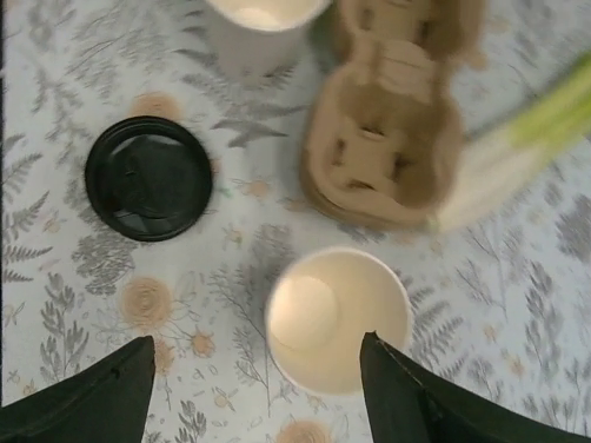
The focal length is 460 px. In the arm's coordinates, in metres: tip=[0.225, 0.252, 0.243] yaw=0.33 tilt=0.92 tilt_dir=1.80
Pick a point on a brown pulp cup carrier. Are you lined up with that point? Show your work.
Brown pulp cup carrier: pixel (383, 146)
Spot straight below the gripper: (224, 323)
Error right in the picture ≈ 0.118 m
Error up in the picture ≈ 0.136 m
Picture right, in the arm's axes = (cos(yaw), sin(yaw)) = (cos(0.33), sin(0.33)) = (0.946, 0.324)
Picture up, in the arm's axes = (-sin(yaw), cos(yaw)) = (-0.324, 0.946)
Move = error right × picture right + error up × picture up = 0.118 × (0.946, 0.324) + 0.136 × (-0.324, 0.946) = (0.068, 0.167) m
Target = tip + move = (0.225, 0.252) + (0.068, 0.167) = (0.293, 0.419) m
Distance to move = √(0.068² + 0.167²) = 0.180 m
Lined up (within 0.02 m)? 0.180 ≥ 0.02, so no
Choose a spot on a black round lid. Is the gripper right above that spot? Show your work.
Black round lid: pixel (147, 165)
Spot straight below the gripper: (224, 323)
Error right in the picture ≈ -0.059 m
Error up in the picture ≈ 0.121 m
Picture right, in the arm's axes = (cos(yaw), sin(yaw)) = (cos(0.33), sin(0.33)) = (0.946, 0.324)
Picture up, in the arm's axes = (-sin(yaw), cos(yaw)) = (-0.324, 0.946)
Move = error right × picture right + error up × picture up = -0.059 × (0.946, 0.324) + 0.121 × (-0.324, 0.946) = (-0.095, 0.095) m
Target = tip + move = (0.225, 0.252) + (-0.095, 0.095) = (0.130, 0.347) m
Distance to move = √((-0.095)² + 0.095²) = 0.134 m
Lined up (within 0.02 m)? 0.134 ≥ 0.02, so no
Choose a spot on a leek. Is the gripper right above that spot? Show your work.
Leek: pixel (509, 156)
Spot straight below the gripper: (224, 323)
Error right in the picture ≈ 0.218 m
Error up in the picture ≈ 0.131 m
Picture right, in the arm's axes = (cos(yaw), sin(yaw)) = (cos(0.33), sin(0.33)) = (0.946, 0.324)
Picture up, in the arm's axes = (-sin(yaw), cos(yaw)) = (-0.324, 0.946)
Move = error right × picture right + error up × picture up = 0.218 × (0.946, 0.324) + 0.131 × (-0.324, 0.946) = (0.164, 0.195) m
Target = tip + move = (0.225, 0.252) + (0.164, 0.195) = (0.389, 0.447) m
Distance to move = √(0.164² + 0.195²) = 0.255 m
Lined up (within 0.02 m)? 0.255 ≥ 0.02, so no
